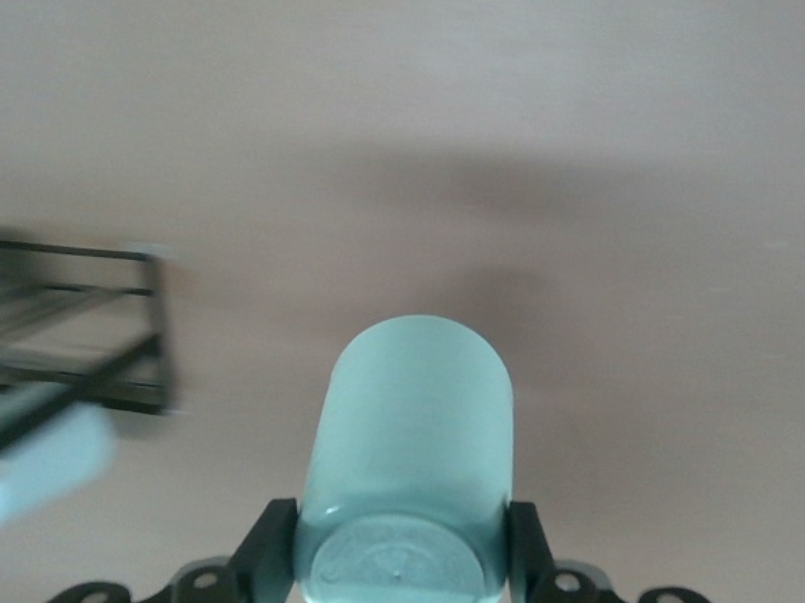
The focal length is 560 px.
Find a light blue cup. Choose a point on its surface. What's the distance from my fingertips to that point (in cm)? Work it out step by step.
Where the fingertips would meet: at (406, 529), depth ≈ 16.4 cm
Light blue cup: at (408, 485), depth ≈ 12.7 cm
Ahead = object depth - fingertip depth = 12.7 - 16.4 = -3.7 cm
Right of the fingertips ≈ 0.3 cm
Down from the fingertips ≈ -2.3 cm
Distance = sqrt(ahead^2 + right^2 + down^2) = sqrt((-3.7)^2 + 0.3^2 + (-2.3)^2) = 4.4 cm
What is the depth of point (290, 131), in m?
0.362
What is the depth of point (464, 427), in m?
0.153
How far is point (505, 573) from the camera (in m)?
0.141
